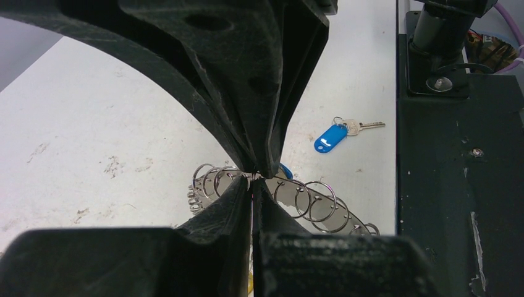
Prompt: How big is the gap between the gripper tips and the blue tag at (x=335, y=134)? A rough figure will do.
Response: about 21 centimeters

